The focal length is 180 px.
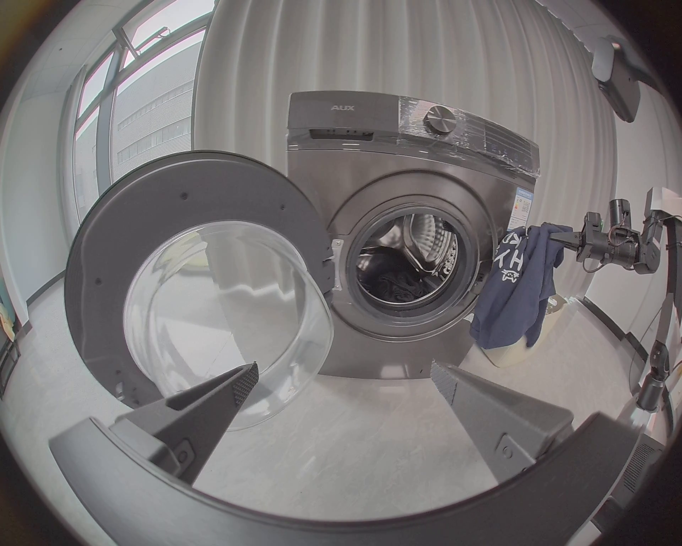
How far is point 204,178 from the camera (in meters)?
0.156

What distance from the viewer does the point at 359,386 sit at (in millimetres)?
617

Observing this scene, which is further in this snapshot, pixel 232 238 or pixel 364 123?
pixel 364 123

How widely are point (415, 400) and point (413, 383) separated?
0.074m

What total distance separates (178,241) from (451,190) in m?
0.463

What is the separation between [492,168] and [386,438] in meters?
0.774

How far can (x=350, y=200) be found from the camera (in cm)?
36.3

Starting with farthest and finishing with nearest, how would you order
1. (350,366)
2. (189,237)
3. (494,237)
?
(350,366) → (494,237) → (189,237)

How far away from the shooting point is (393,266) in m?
0.718

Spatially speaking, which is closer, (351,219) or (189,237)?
(189,237)

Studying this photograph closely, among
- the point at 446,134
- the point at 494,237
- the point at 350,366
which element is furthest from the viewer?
the point at 350,366

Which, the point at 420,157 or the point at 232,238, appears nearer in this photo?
the point at 232,238

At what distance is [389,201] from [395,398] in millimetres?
642

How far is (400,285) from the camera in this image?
23.46 inches

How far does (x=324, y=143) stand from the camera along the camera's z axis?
0.307 meters

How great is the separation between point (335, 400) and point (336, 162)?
698 millimetres

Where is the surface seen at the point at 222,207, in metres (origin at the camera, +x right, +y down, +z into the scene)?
(-0.136, -0.074, 0.185)

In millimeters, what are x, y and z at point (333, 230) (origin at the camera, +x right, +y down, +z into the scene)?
(-17, -91, 396)

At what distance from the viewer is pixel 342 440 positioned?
1.436 feet

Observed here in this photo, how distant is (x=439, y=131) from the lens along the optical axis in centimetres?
26.4

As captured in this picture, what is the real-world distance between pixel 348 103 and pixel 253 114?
0.708m

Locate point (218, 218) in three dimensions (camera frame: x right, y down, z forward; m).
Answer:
(-0.141, -0.062, 0.186)

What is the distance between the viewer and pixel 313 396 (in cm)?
56.9
